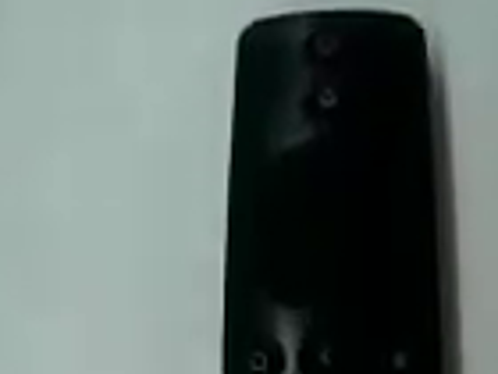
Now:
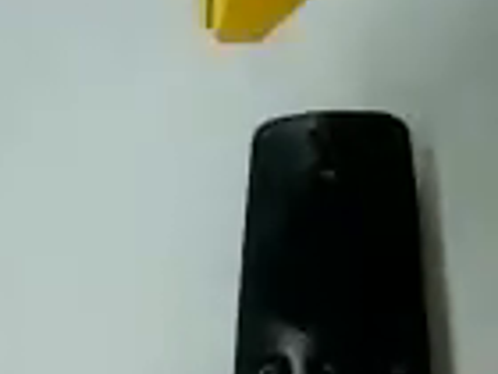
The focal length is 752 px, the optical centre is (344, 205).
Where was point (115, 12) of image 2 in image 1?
out of view
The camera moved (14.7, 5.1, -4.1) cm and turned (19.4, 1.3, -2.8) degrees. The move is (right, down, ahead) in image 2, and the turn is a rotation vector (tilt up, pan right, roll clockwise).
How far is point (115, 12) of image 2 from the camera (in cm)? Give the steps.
Same point in image 1: out of view, so can't triangulate
Depth by eye ≈ 22.5 cm
